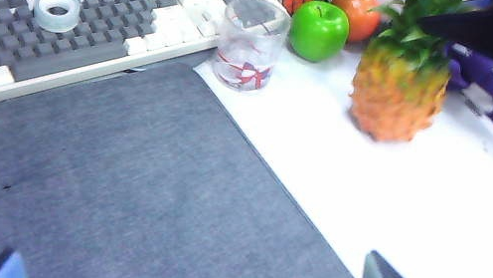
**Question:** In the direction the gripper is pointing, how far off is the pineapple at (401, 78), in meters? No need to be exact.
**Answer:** 0.36 meters

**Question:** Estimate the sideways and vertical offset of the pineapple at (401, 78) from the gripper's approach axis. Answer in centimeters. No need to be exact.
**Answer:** right: 19 centimeters, down: 16 centimeters

